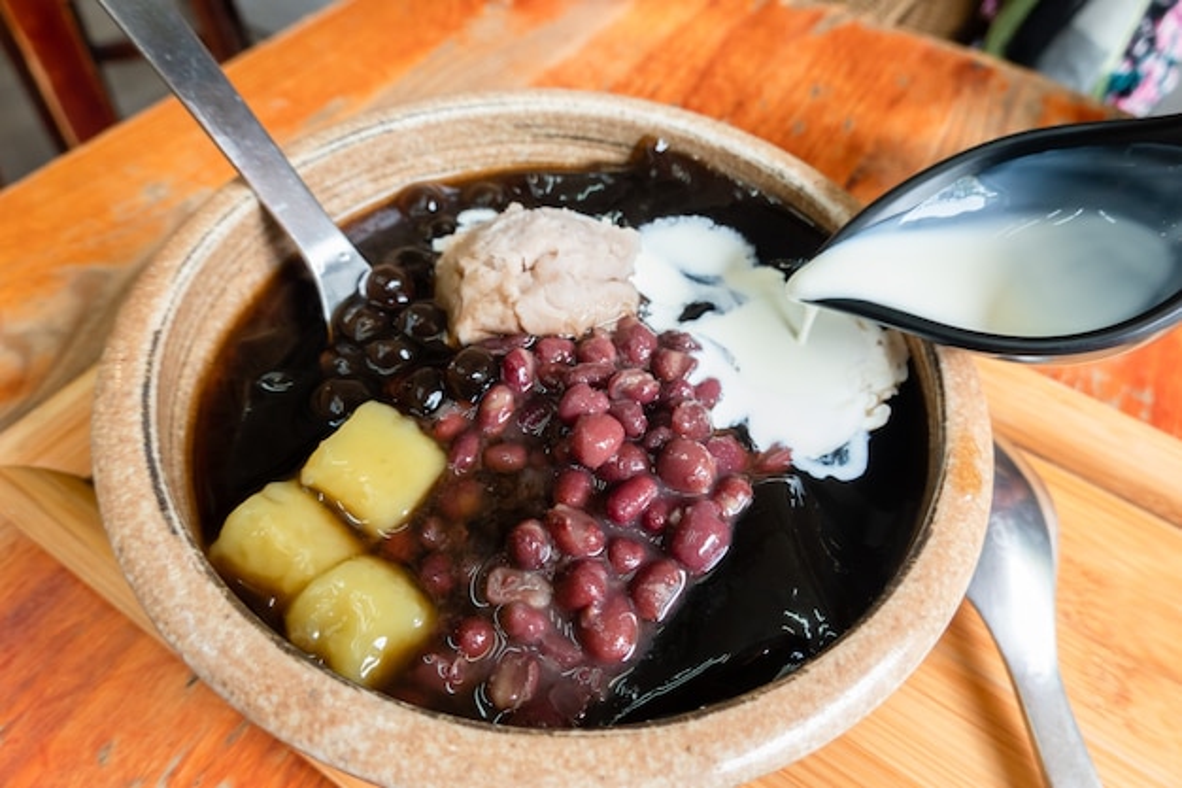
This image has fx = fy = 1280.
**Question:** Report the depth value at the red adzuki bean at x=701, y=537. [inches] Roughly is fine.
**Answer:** 9

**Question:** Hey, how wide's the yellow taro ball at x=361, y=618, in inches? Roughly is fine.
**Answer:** 1

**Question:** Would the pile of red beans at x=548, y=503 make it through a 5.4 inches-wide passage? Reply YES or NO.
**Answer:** YES

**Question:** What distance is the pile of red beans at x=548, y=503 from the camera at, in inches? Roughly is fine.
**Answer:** 9

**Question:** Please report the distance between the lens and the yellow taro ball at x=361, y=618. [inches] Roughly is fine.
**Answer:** 8

